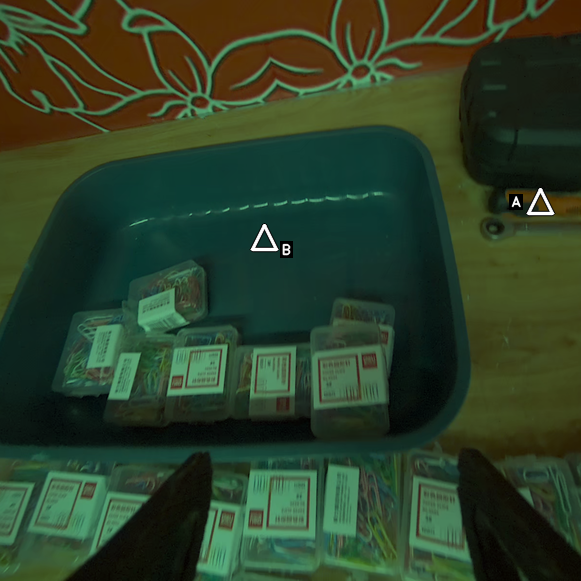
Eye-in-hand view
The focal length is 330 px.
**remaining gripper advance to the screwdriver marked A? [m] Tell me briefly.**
0.234 m more.

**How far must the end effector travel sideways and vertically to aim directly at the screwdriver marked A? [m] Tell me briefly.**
0.183 m right and 0.019 m up, roughly.

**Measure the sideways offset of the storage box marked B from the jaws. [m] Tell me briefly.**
Maybe 0.079 m left.

